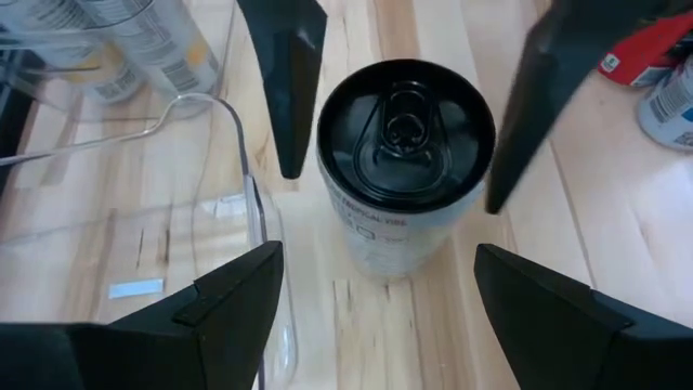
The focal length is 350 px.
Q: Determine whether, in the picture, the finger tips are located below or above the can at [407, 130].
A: below
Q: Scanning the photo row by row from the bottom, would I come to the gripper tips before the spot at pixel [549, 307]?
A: no
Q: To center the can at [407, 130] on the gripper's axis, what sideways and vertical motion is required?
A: right by 0.8 centimeters and up by 3.7 centimeters
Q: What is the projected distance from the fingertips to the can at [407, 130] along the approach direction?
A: 1.7 centimeters
